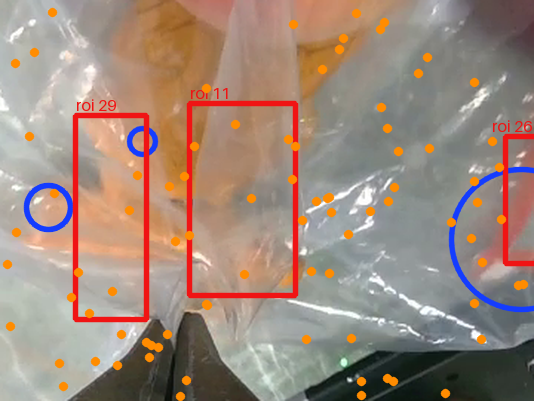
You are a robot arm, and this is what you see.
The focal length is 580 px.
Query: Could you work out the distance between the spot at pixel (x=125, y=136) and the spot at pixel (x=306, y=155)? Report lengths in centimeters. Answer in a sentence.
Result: A string stretched from the spot at pixel (x=125, y=136) to the spot at pixel (x=306, y=155) would measure 6.5 centimeters.
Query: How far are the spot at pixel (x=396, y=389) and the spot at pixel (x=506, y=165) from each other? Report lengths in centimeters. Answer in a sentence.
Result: A string stretched from the spot at pixel (x=396, y=389) to the spot at pixel (x=506, y=165) would measure 13.0 centimeters.
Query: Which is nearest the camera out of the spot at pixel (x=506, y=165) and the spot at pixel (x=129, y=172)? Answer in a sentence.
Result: Of the two, the spot at pixel (x=506, y=165) and the spot at pixel (x=129, y=172), the one nearest the camera is the spot at pixel (x=129, y=172).
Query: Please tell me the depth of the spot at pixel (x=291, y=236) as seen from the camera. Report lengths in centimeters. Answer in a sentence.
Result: From the lens, the spot at pixel (x=291, y=236) is about 23.1 centimeters away.
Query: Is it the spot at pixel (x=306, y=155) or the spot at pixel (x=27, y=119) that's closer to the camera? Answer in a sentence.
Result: Between the spot at pixel (x=306, y=155) and the spot at pixel (x=27, y=119), the lens is nearest to the spot at pixel (x=27, y=119).
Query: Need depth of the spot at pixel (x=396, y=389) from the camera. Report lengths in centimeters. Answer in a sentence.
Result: The spot at pixel (x=396, y=389) appears at a camera distance of 29.8 centimeters.
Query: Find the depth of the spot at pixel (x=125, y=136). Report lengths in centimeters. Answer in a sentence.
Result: The estimated depth of the spot at pixel (x=125, y=136) from the camera is 19.2 centimeters.
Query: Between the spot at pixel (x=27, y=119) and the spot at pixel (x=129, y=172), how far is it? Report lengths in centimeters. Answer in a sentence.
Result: Taking depth into account, the spot at pixel (x=129, y=172) and the spot at pixel (x=27, y=119) are 3.7 centimeters apart.
